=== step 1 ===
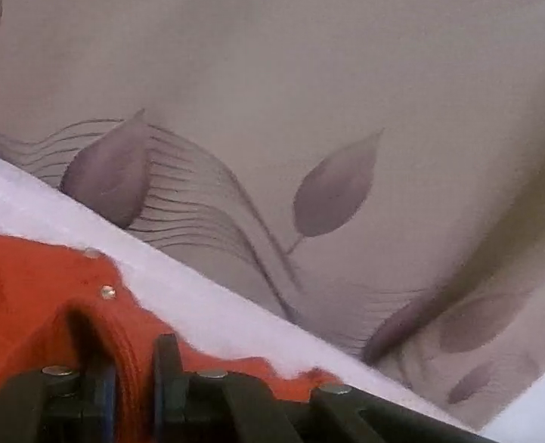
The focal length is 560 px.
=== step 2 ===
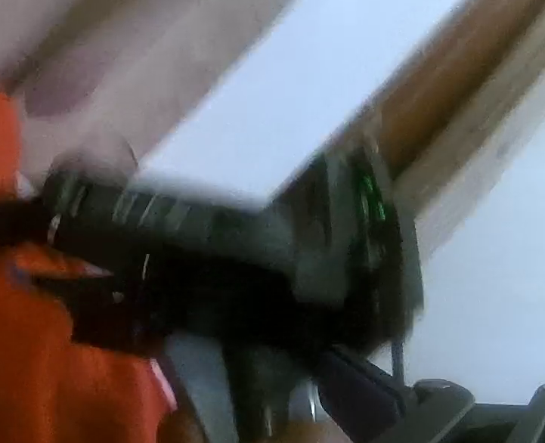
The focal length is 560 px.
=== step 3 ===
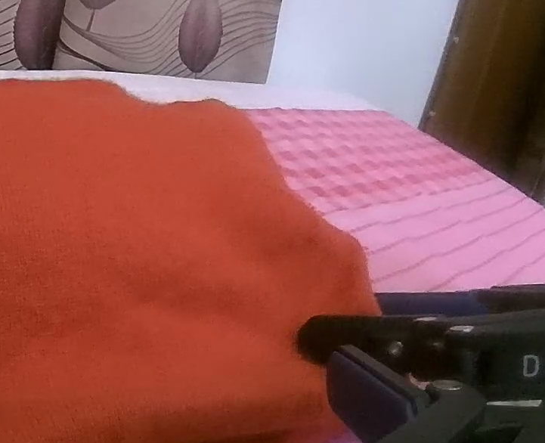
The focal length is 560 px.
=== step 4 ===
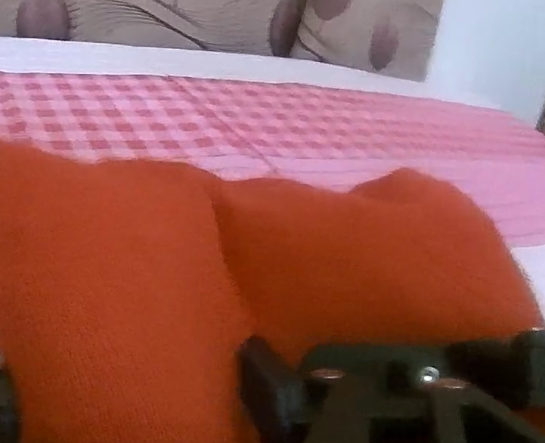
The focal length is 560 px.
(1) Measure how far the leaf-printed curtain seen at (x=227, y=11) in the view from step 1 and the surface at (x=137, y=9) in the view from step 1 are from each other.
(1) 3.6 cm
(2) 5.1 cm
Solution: (2) 5.1 cm
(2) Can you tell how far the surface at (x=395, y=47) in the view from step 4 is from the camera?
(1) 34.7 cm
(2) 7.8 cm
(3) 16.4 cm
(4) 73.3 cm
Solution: (4) 73.3 cm
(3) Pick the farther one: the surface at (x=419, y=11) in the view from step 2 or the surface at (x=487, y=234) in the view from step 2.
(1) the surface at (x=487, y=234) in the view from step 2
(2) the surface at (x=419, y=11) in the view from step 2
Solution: (1) the surface at (x=487, y=234) in the view from step 2
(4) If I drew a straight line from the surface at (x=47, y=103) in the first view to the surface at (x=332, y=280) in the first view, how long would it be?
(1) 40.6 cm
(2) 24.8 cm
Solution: (2) 24.8 cm
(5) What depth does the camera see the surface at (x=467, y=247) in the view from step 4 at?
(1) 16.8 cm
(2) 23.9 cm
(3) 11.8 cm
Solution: (1) 16.8 cm
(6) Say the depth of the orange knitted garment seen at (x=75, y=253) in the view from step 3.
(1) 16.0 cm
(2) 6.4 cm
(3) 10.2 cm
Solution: (1) 16.0 cm
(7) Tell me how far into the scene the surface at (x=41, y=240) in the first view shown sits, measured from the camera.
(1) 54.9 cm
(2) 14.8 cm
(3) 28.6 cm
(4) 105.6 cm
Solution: (3) 28.6 cm
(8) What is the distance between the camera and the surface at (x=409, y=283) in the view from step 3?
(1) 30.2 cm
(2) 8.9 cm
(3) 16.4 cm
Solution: (1) 30.2 cm
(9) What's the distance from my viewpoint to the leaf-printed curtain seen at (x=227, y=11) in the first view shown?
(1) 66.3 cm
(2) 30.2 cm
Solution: (2) 30.2 cm
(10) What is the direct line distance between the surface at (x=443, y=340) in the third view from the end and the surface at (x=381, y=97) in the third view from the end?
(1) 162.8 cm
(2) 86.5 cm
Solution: (2) 86.5 cm
